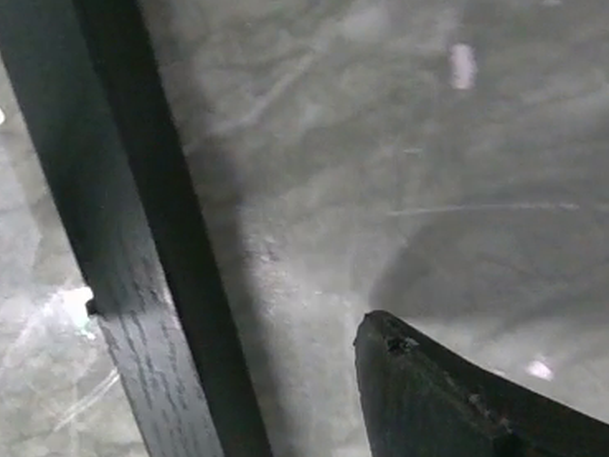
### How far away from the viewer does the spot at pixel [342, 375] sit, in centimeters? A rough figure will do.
About 17cm from the camera.

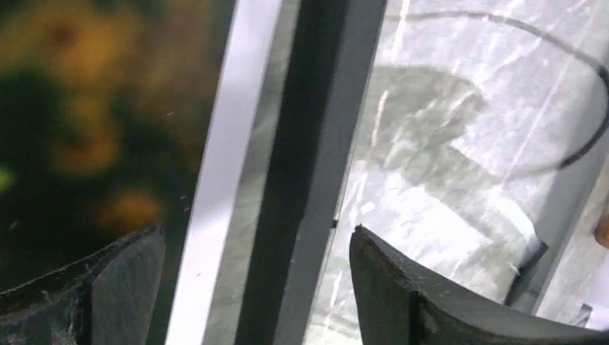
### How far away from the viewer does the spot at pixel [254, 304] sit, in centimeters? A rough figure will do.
About 19cm from the camera.

